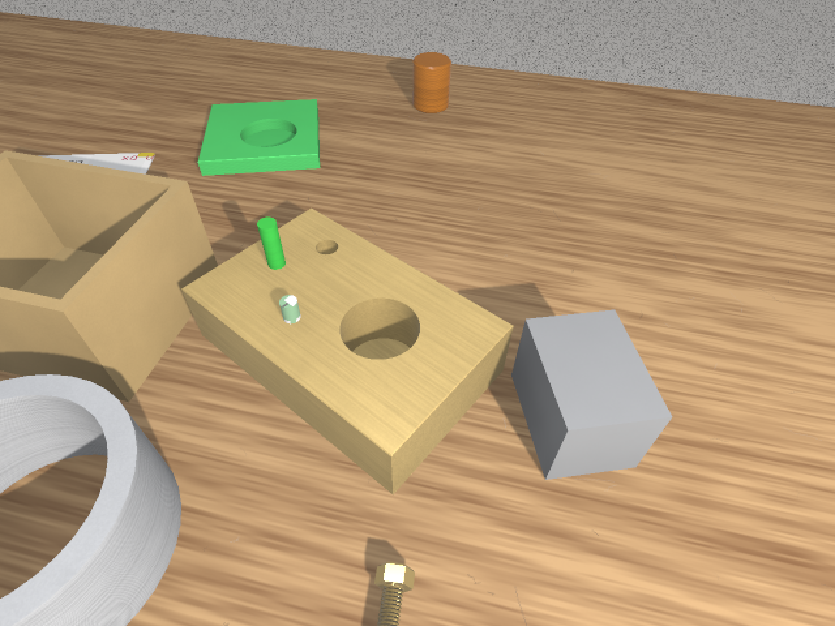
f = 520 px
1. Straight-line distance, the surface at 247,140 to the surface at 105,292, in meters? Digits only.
0.221
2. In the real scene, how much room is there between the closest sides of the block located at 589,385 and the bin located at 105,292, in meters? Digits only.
0.175
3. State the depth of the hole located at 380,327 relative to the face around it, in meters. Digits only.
0.030
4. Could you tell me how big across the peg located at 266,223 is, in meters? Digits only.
0.009
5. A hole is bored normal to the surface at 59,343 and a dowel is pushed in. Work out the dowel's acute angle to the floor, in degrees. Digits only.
0
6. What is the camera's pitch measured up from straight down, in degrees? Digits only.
42
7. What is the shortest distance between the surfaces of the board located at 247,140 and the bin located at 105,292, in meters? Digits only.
0.089
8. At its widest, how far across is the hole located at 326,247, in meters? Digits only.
0.012
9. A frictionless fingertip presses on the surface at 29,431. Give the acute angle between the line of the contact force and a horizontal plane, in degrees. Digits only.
0
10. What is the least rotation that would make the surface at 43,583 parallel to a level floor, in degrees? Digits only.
0
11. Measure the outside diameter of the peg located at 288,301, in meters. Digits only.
0.008
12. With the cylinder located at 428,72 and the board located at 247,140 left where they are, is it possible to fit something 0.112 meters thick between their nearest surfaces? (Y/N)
N
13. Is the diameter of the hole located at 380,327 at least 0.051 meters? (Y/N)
N
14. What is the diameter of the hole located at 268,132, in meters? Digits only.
0.042
